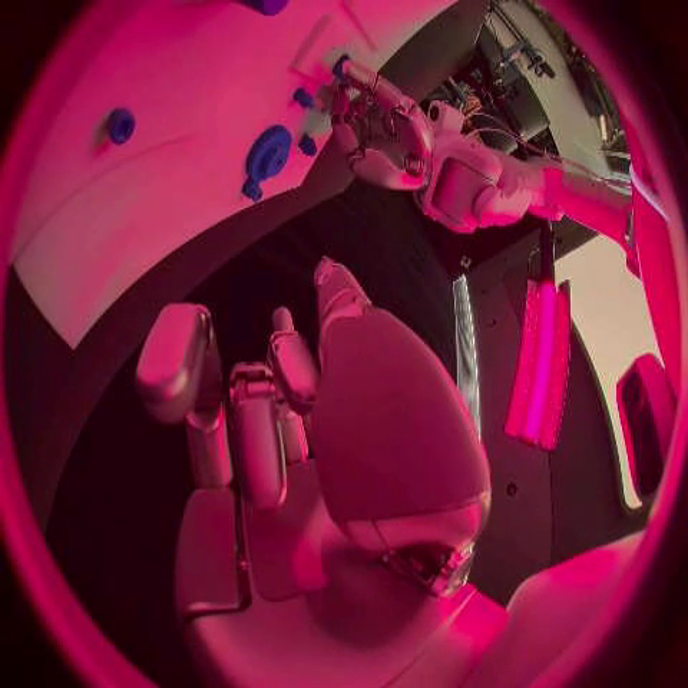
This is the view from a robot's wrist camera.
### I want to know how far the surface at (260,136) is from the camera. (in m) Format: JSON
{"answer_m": 0.143}

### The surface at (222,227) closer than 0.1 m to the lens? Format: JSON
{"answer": false}

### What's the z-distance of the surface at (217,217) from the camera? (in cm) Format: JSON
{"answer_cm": 18.6}

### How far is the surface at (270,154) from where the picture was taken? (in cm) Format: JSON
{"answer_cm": 16.1}

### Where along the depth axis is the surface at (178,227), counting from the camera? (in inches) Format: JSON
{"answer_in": 5.4}

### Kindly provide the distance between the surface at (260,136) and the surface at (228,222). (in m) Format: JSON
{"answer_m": 0.125}

